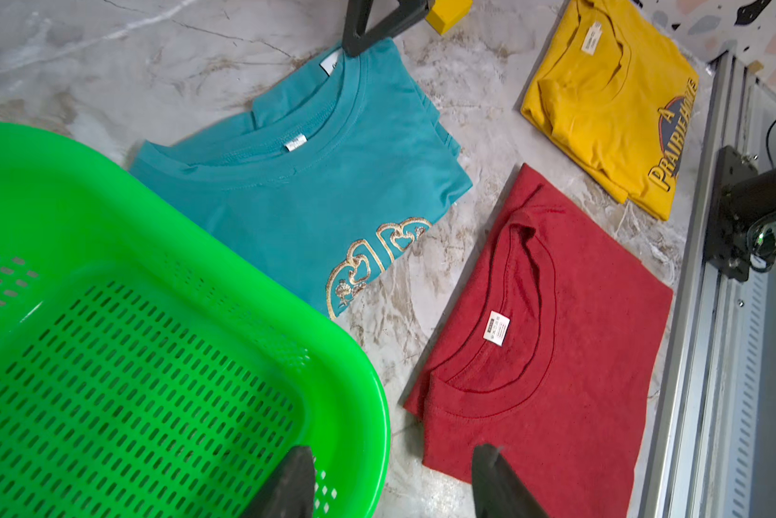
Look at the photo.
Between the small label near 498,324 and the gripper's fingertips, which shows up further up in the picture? the small label near 498,324
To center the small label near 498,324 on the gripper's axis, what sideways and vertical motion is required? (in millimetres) right by 92mm, down by 78mm
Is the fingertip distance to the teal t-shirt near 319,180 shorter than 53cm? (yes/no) yes
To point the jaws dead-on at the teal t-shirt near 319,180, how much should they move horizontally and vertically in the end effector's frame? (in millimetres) left by 67mm, up by 35mm
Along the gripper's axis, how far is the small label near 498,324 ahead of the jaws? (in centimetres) 17.8cm
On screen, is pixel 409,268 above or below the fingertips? above
